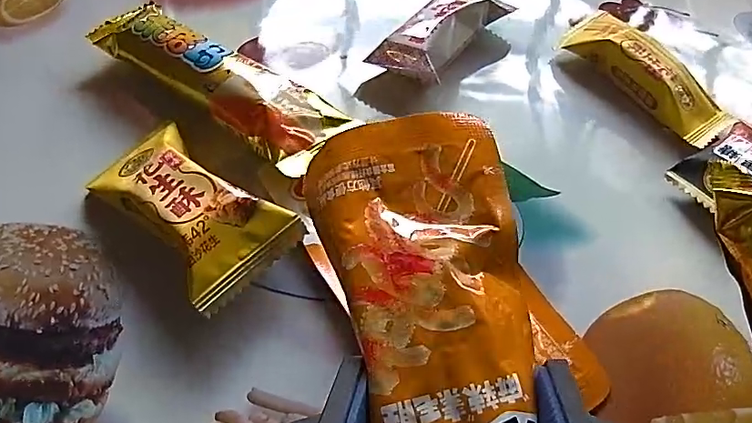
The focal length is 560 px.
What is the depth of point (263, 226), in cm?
15.0
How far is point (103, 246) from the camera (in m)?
0.16
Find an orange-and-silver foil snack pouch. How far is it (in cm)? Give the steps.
Position in the image: (431, 294)
Edges: (370, 393), (533, 361)
Apparent size = sqrt((533 - 370)^2 + (393 - 361)^2) = 166 px
Actual size: about 3.5 cm
Depth = focal length * actual size / apparent size = 560 * 3.5 / 166 = 11.8 cm
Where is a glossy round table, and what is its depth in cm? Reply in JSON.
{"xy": [634, 187], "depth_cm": 19.4}
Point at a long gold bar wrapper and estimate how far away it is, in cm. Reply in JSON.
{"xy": [220, 80], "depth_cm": 17.4}
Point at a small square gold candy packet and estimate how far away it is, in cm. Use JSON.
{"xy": [191, 209], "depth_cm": 14.5}
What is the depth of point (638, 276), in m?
0.17
